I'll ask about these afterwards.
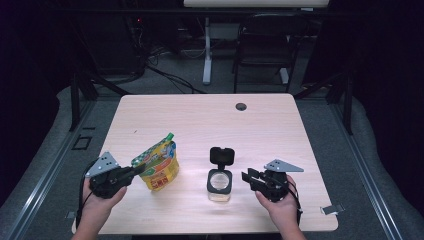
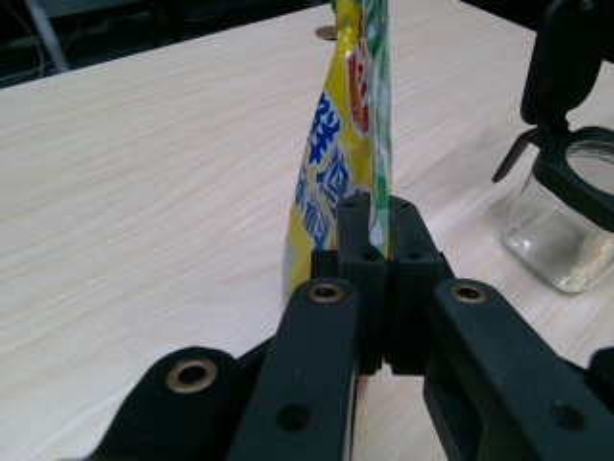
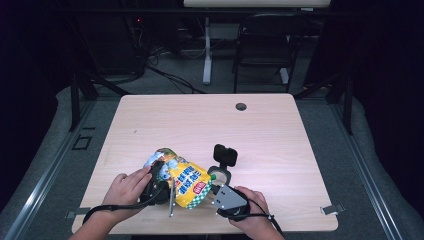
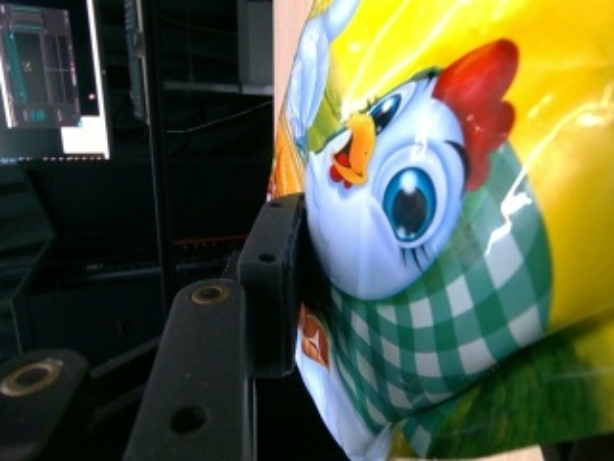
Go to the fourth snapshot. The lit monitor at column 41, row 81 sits 171 cm from the camera.
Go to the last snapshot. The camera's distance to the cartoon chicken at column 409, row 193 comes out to 6 cm.
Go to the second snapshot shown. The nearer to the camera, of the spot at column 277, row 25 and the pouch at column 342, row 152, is the pouch at column 342, row 152.
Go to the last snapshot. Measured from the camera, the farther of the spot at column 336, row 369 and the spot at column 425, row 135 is the spot at column 336, row 369.
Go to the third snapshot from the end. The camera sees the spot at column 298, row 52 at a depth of 51 cm.
